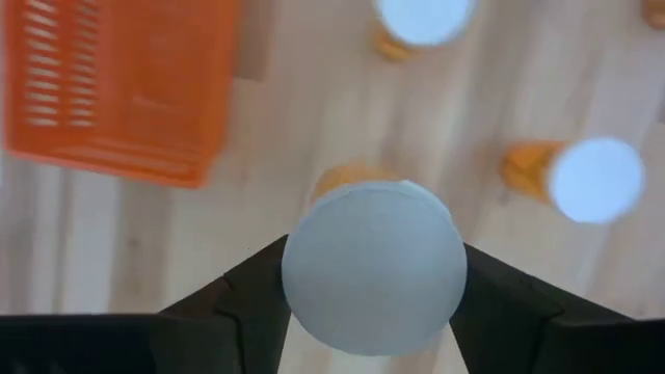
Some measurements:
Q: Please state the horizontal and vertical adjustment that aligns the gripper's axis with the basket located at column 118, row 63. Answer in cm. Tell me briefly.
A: Shift 16cm left and 6cm up.
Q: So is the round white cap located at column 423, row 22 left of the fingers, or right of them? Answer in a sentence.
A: Horizontally, the round white cap located at column 423, row 22 is offset from the gripper to the right.
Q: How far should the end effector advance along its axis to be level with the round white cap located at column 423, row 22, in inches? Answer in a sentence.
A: Looking down the gripper's axis, the fingertips are behind the round white cap located at column 423, row 22 by 3in.
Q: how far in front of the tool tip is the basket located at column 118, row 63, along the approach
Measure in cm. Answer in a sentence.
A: Only counting the approach direction, the basket located at column 118, row 63 is forward of the fingertip plane by 14cm.
